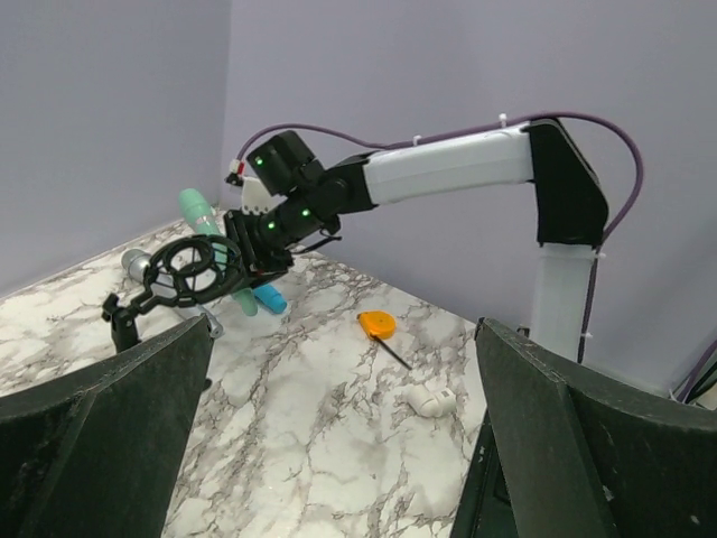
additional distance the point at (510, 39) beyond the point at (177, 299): 245 millimetres.
